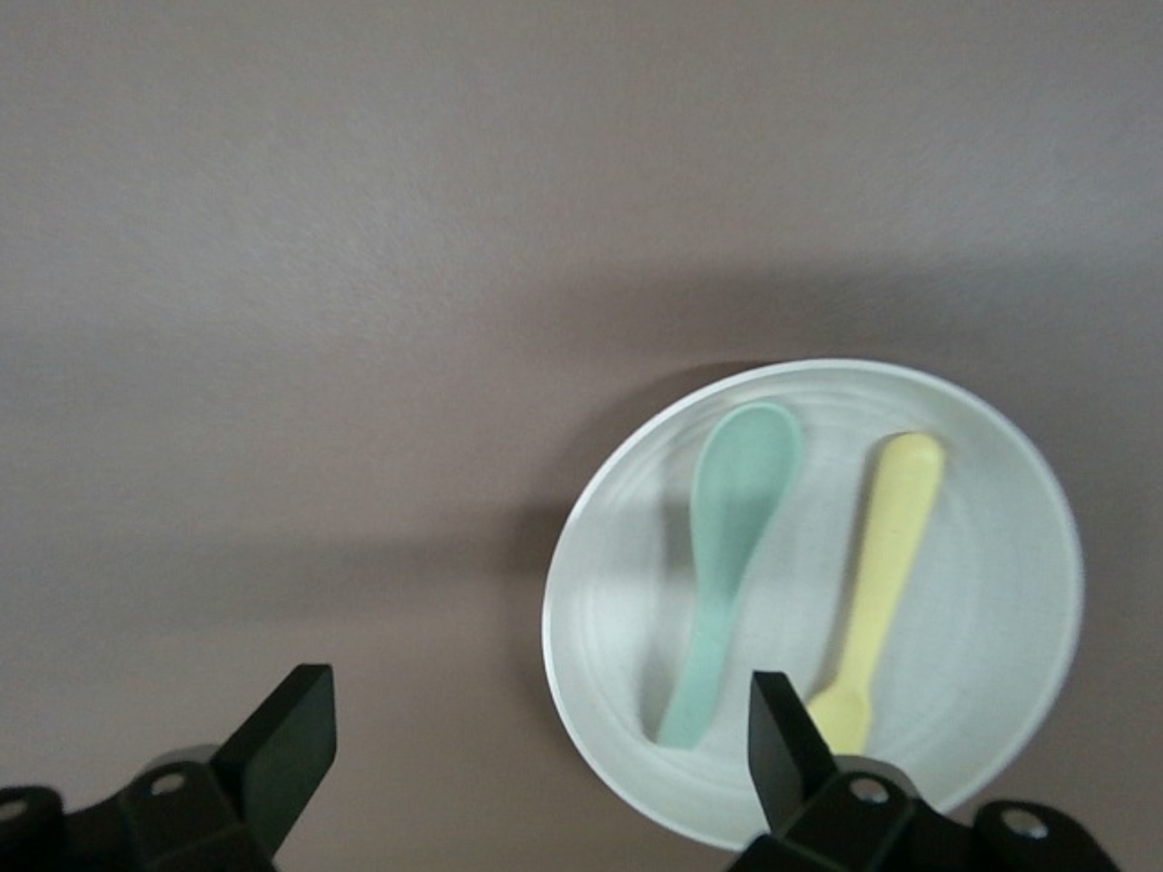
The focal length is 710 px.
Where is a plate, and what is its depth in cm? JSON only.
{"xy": [984, 636], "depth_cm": 28.3}
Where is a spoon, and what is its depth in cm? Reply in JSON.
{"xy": [749, 462], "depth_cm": 25.2}
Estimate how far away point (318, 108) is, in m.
0.239
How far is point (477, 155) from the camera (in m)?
0.243
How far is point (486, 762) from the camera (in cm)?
29.6
